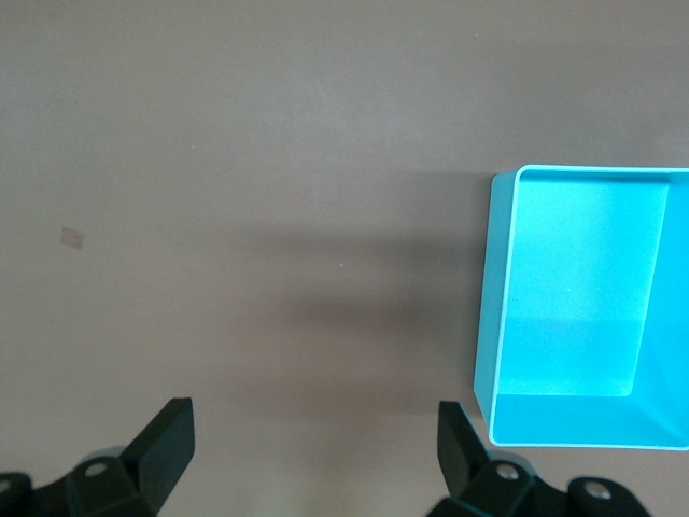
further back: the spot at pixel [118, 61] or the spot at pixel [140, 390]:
the spot at pixel [140, 390]
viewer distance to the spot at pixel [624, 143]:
50.9 cm
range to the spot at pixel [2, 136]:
51.9 cm
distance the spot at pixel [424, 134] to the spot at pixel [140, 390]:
52.1 cm
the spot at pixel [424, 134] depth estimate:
51.1 cm
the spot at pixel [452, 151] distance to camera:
51.4 cm
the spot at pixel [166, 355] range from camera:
57.5 cm
